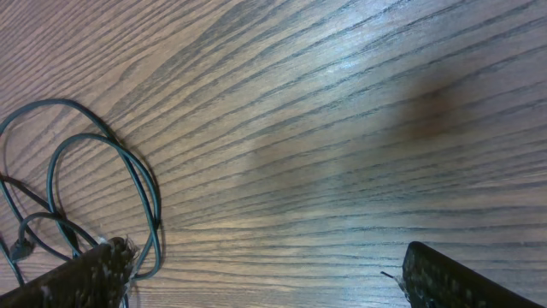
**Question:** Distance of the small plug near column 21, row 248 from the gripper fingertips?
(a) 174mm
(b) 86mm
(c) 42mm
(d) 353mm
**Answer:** d

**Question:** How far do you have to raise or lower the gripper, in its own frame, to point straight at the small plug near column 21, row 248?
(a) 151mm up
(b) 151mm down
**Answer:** b

